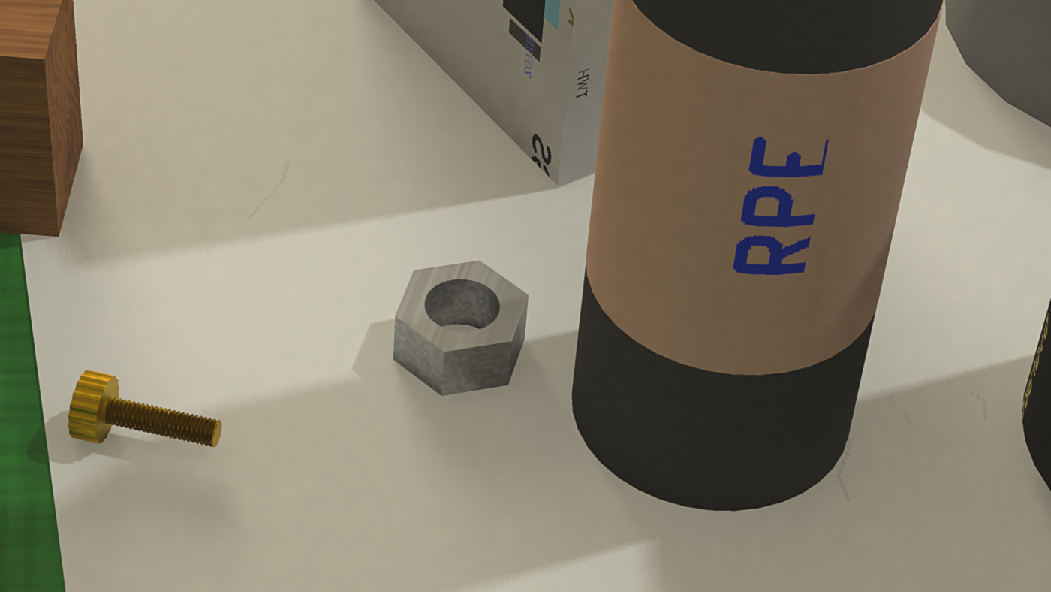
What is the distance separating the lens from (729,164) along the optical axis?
472mm

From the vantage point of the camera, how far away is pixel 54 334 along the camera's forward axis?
0.560 metres

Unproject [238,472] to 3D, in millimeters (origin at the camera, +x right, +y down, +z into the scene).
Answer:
(-59, 36, 535)

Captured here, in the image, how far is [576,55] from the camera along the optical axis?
58.0 cm

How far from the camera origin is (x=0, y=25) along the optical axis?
1.821 ft

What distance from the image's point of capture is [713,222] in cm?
48.3

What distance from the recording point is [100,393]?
1.738ft

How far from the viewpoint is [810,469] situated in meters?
0.536

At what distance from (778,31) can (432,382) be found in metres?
0.138

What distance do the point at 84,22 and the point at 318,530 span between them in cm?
17.5

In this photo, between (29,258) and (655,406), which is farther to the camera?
(29,258)

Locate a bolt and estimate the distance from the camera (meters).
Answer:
(108,411), 0.533 meters

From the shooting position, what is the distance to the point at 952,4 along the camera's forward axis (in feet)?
2.149

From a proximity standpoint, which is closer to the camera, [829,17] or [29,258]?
[829,17]

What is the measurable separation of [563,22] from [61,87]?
0.112 metres

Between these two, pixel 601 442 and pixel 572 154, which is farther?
pixel 572 154

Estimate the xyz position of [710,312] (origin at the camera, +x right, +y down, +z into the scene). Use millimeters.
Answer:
(35, 3, 498)

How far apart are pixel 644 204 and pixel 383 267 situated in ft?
0.352
